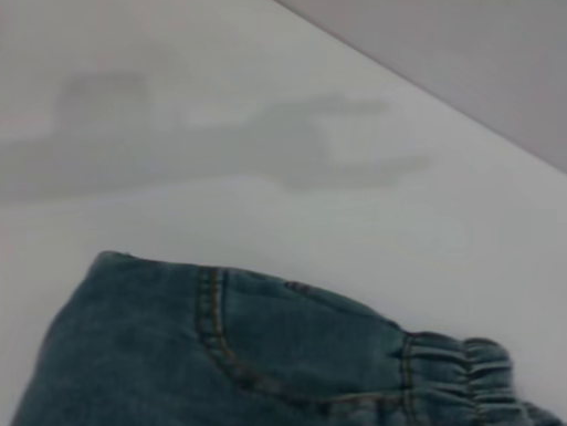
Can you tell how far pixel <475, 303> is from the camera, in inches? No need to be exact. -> 12 inches
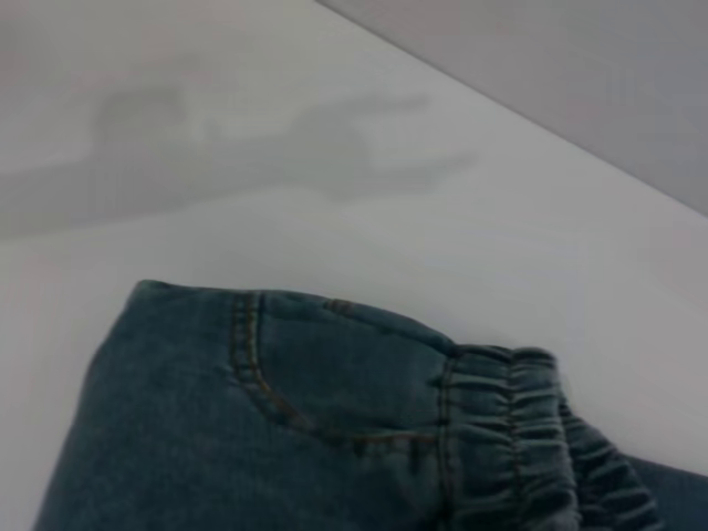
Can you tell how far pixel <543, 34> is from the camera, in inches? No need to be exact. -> 14 inches
